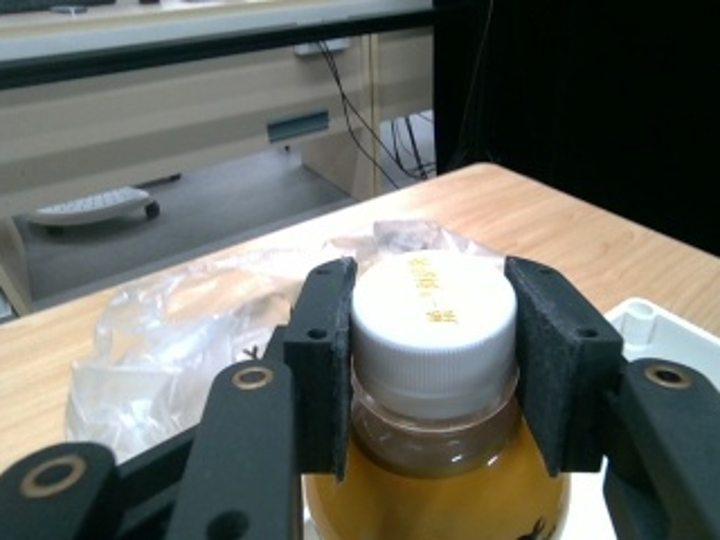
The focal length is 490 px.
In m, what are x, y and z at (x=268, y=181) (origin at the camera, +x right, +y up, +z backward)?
(-0.391, 0.383, -2.124)

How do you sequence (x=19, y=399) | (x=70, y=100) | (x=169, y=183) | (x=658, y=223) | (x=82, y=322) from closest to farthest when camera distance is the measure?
(x=19, y=399) < (x=82, y=322) < (x=70, y=100) < (x=658, y=223) < (x=169, y=183)

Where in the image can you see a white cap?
[435, 316]

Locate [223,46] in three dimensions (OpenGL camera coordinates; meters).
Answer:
(-0.284, 0.468, -1.028)

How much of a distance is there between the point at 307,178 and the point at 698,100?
56.26 inches

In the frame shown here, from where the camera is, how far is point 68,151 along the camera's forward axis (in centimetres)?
127.0

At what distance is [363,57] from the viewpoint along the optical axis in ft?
5.143

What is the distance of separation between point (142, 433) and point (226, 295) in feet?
0.465

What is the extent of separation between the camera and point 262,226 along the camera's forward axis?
179.5 cm

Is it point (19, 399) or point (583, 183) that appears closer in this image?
point (19, 399)

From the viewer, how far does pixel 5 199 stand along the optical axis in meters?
1.242

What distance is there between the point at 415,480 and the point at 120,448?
8.12 inches

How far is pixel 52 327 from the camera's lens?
443mm

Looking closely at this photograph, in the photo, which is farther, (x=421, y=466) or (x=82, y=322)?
(x=82, y=322)

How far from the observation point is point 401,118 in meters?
1.762

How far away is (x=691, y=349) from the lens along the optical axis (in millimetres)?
281

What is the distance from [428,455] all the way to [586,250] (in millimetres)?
480

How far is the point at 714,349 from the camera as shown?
27.1 centimetres
